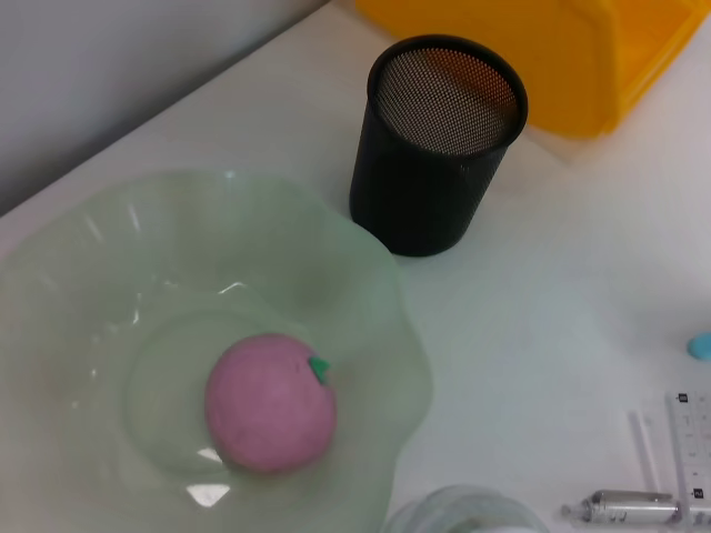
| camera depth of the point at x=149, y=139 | 43.9 centimeters |
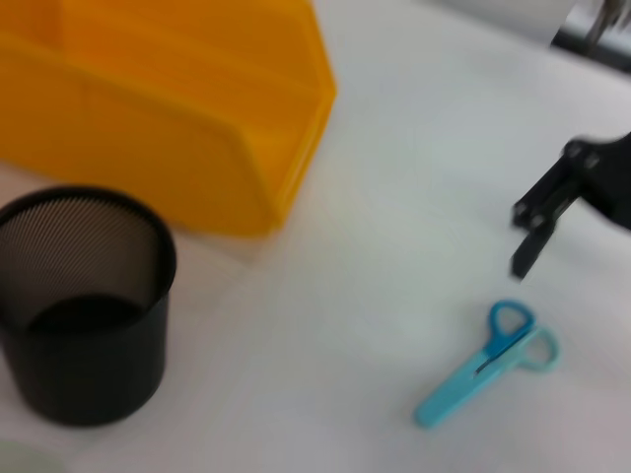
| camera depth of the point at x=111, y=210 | 28.9 centimeters |
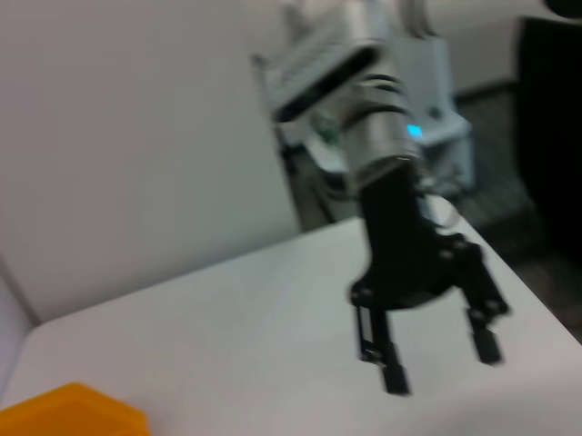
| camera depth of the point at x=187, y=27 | 63.1 centimeters |
